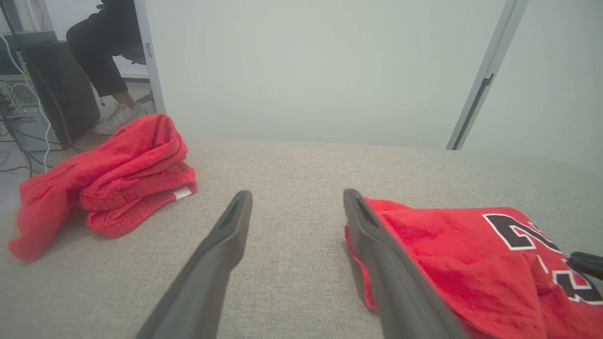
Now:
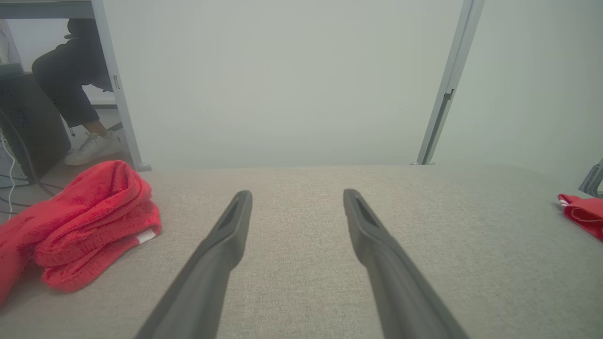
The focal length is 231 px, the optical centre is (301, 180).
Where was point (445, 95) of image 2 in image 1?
[484, 80]
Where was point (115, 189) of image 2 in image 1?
[157, 142]
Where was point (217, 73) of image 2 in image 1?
[248, 44]
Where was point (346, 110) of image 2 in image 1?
[376, 90]
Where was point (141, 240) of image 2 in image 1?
[178, 196]
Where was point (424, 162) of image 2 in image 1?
[452, 150]
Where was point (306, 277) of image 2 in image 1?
[339, 242]
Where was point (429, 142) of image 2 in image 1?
[460, 129]
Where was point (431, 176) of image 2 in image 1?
[465, 160]
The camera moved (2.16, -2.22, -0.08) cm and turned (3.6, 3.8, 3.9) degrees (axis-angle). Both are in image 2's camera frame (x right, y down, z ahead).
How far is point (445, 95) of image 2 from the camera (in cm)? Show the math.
Match in image 1: (484, 80)
Lens distortion: too large to triangulate
Depth ~ 76.2 cm
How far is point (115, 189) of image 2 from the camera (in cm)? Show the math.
Match in image 1: (157, 142)
Lens distortion: small
With the camera's turn undone = (157, 142) rotated by (-3.6, -3.8, -3.9) degrees = (134, 166)
Parallax in y = 166 - 189 = -23 px
Pixels from centre = 166 - 180 = -14 px
Depth = (focal length * move down - pixels from centre * move ahead) / parallax = (231 * (-2.22) - (-14) * (-0.08)) / (-23) = (-512.82 - 1.12) / (-23) = -513.94 / (-23) = 22.3 cm
